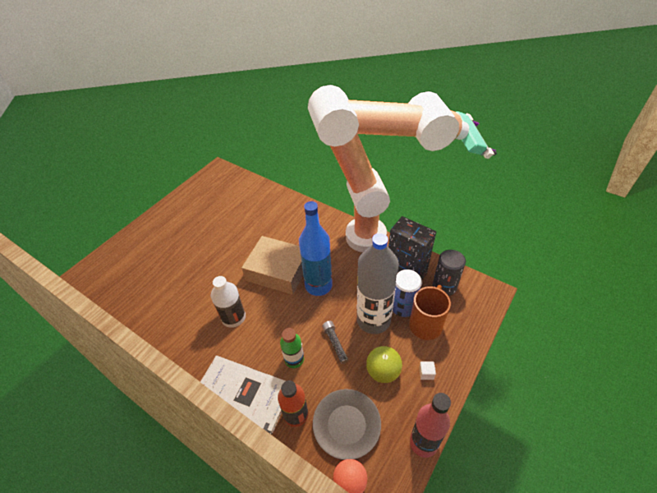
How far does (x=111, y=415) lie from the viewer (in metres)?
1.569

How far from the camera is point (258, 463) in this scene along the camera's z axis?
45.4cm

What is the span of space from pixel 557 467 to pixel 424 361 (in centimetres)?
83.1

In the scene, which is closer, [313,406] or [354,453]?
[354,453]

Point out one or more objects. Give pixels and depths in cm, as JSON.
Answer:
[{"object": "mug", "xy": [432, 306], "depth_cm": 106.5}, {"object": "can", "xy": [449, 271], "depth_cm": 104.1}, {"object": "plate", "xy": [346, 424], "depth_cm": 91.2}, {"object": "bottle", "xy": [315, 253], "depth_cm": 100.4}]

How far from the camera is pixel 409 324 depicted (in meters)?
1.069

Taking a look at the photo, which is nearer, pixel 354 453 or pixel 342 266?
pixel 354 453

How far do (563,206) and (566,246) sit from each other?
284 millimetres

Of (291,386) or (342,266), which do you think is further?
(342,266)

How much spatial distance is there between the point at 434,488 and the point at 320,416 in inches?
28.26

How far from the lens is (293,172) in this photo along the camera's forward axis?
8.069 feet

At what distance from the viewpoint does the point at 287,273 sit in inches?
44.04

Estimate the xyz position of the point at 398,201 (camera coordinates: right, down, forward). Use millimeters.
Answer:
(380, -242, 2264)

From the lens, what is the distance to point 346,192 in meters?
2.328

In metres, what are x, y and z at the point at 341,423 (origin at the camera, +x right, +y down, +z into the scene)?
(0.028, 0.386, 0.913)

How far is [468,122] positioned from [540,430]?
112.2cm

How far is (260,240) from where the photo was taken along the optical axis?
120.0 centimetres

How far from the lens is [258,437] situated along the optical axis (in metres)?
0.404
